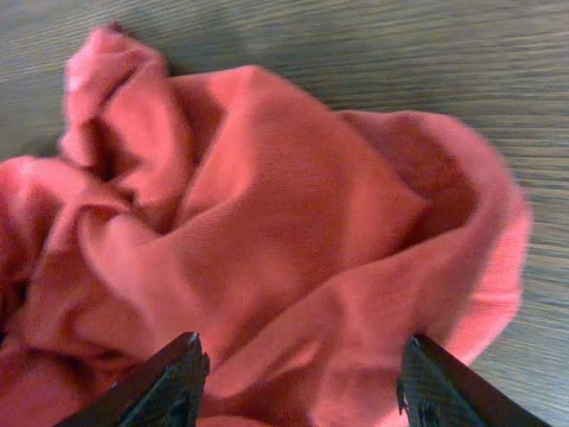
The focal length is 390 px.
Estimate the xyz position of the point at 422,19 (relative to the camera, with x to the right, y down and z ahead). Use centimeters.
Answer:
(5.0, -7.0, 13.5)

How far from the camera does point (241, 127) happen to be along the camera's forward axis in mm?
132

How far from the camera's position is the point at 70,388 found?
0.217 meters

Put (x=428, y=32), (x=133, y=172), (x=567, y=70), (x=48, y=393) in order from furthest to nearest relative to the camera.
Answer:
(x=48, y=393) > (x=133, y=172) > (x=428, y=32) > (x=567, y=70)

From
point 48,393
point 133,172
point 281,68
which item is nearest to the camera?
point 281,68

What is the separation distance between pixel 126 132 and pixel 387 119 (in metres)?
0.124

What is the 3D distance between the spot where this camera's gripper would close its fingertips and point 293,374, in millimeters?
28

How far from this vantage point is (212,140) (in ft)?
0.559

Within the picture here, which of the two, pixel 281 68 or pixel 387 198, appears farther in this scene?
pixel 281 68

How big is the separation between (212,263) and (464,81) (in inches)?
4.09

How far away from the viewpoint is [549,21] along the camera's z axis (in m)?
0.114

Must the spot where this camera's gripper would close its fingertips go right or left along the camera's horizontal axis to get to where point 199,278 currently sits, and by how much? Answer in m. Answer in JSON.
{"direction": "left", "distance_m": 0.031}

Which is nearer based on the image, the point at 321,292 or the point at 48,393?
the point at 321,292

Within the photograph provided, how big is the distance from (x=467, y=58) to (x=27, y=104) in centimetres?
30.5

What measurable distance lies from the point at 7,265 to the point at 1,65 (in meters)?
0.171

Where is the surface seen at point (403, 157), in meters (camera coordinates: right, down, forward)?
(0.041, -0.019, 0.129)

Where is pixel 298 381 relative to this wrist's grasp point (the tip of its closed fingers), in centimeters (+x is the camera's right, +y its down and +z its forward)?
(0.0, 1.7, 2.4)

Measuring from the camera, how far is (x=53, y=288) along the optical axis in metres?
0.228

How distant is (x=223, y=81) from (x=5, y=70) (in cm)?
25.2

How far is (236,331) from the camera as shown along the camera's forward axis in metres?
0.124

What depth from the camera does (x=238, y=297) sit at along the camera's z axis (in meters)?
0.124

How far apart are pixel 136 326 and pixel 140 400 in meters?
0.144

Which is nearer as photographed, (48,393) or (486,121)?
(486,121)

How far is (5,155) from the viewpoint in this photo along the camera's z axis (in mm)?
316

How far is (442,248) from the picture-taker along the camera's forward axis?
10.6 cm

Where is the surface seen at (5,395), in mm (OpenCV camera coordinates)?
(-154, 100, 218)

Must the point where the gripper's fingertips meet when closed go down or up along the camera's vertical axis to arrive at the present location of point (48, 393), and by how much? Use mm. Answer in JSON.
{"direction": "down", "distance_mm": 64}
